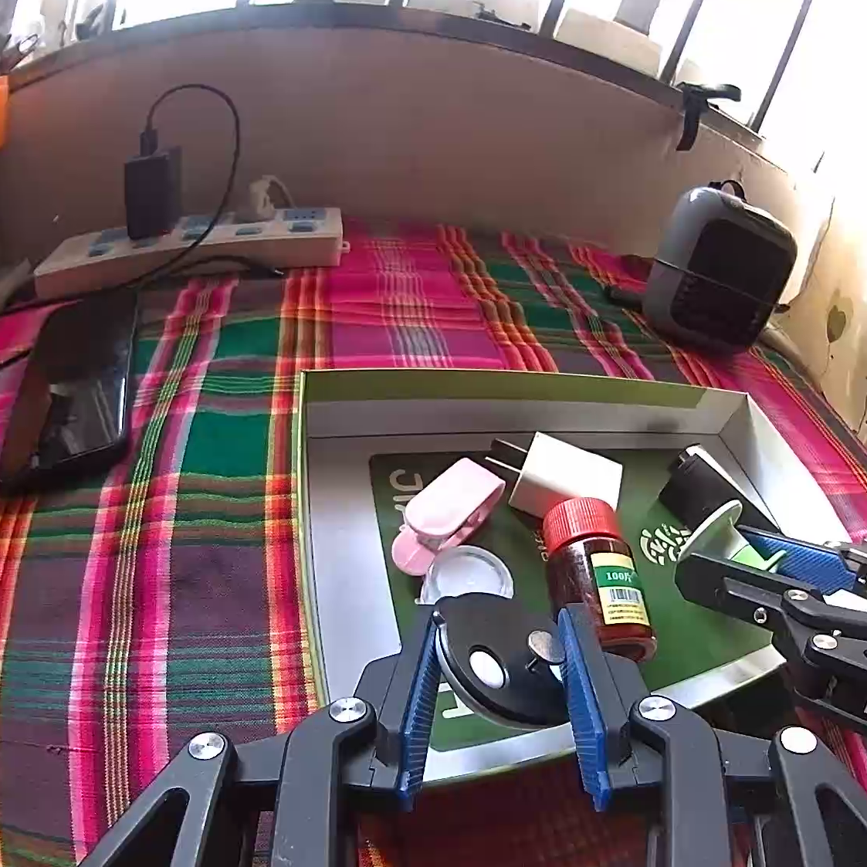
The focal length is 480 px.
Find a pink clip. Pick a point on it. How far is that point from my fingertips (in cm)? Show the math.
Where the fingertips would meet: at (495, 620), depth ~ 13.1 cm
Pink clip: at (448, 513), depth ~ 15.0 cm
Forward = object depth - fingertip depth = 15.0 - 13.1 = 1.9 cm
Right of the fingertips ~ -1.5 cm
Down from the fingertips ~ -2.9 cm
Straight-line distance = sqrt(forward**2 + right**2 + down**2) = sqrt(1.9**2 + (-1.5)**2 + (-2.9)**2) = 3.8 cm
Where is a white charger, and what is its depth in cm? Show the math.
Pixel: (563, 474)
Edges: (488, 454), (617, 505)
Span in the image = sqrt((617 - 488)**2 + (505 - 454)**2) = 139 px
Actual span ~ 5.7 cm
Depth = focal length * actual span / span in the image = 480 * 5.7 / 139 = 19.7 cm
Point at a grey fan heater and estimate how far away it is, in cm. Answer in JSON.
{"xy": [722, 269], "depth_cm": 30.6}
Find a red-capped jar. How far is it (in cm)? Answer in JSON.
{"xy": [598, 574], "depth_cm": 14.1}
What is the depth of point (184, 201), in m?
0.295
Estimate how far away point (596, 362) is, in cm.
29.1
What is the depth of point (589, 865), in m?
0.110
